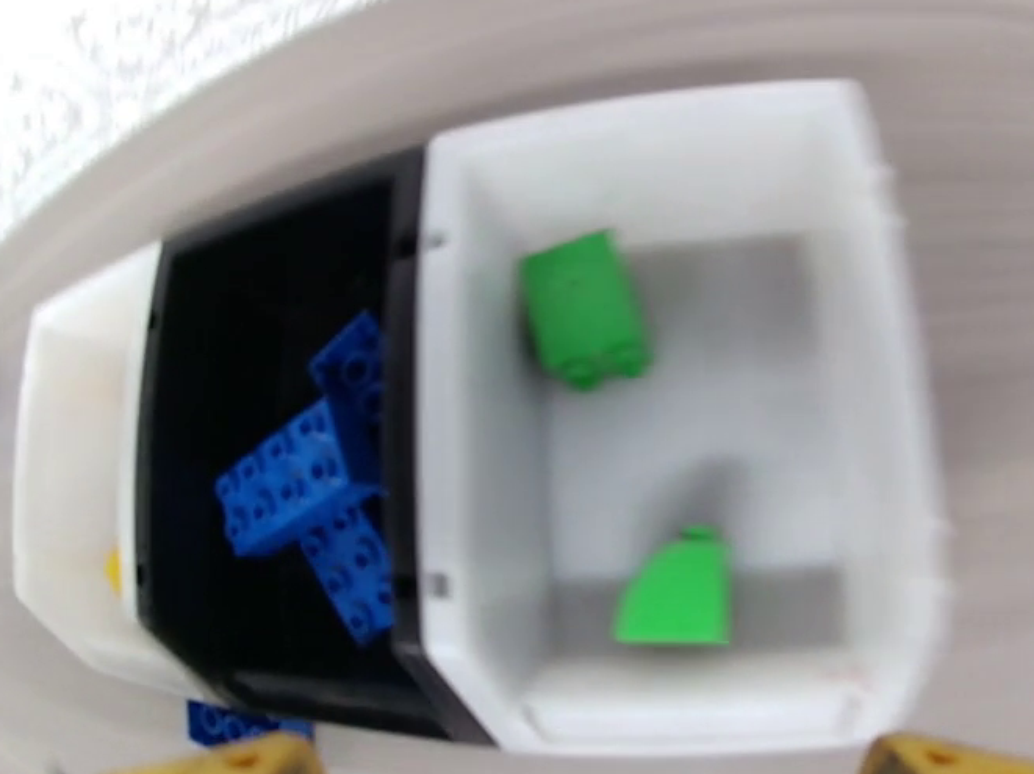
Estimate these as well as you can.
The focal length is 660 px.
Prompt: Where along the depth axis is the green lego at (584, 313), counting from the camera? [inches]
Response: about 7.7 inches

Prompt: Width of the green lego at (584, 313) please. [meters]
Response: about 0.033 meters

